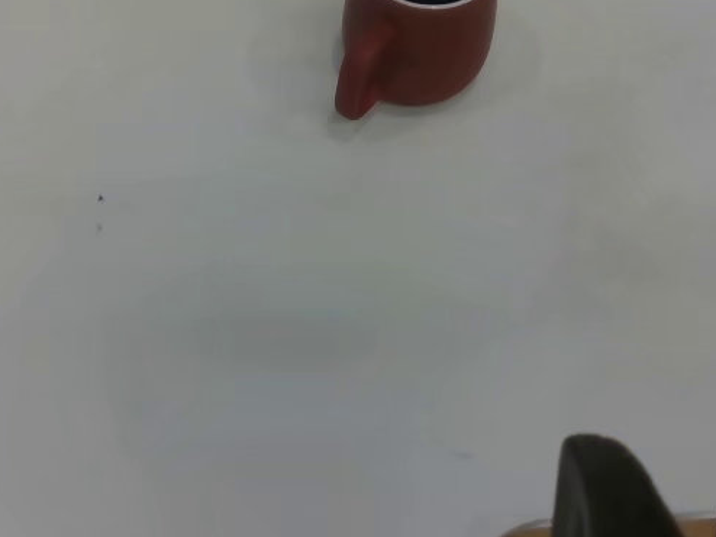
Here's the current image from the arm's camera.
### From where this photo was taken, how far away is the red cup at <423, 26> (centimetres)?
Roughly 51 cm.

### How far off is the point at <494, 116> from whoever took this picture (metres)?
Roughly 0.57 m.

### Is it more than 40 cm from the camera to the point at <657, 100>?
Yes.

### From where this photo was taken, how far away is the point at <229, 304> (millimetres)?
Roughly 508 mm.

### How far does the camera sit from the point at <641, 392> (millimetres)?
Roughly 490 mm.

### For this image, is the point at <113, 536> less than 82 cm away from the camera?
Yes.

